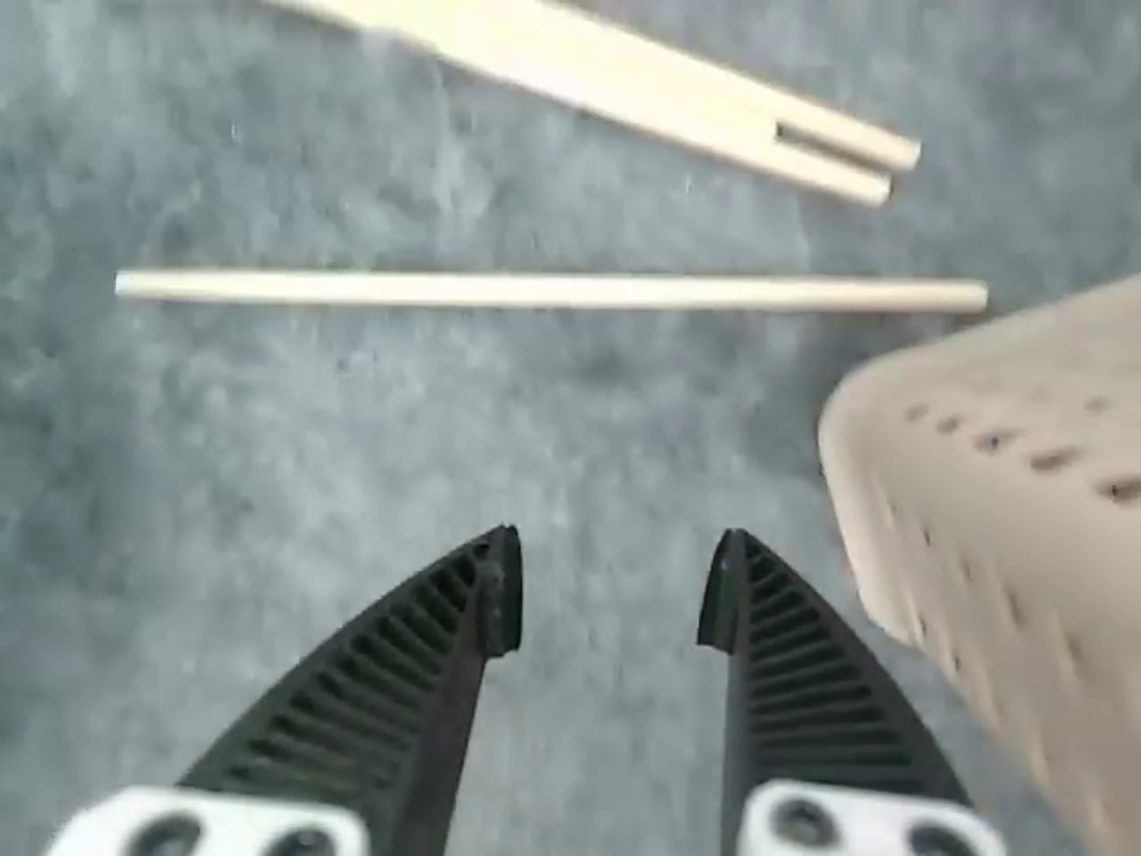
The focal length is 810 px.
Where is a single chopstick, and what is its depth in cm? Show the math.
Position in the image: (537, 291)
Opposite edges: (114, 285), (988, 296)
Apparent span = sqrt((988 - 114)^2 + (296 - 285)^2) = 874 px
True span: about 20.4 cm
Depth = focal length * true span / apparent span = 810 * 20.4 / 874 = 18.9 cm
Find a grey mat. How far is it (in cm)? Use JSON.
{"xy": [270, 502], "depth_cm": 20.3}
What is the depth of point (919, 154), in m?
0.187
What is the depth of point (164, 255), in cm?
18.8
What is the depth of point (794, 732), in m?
0.089
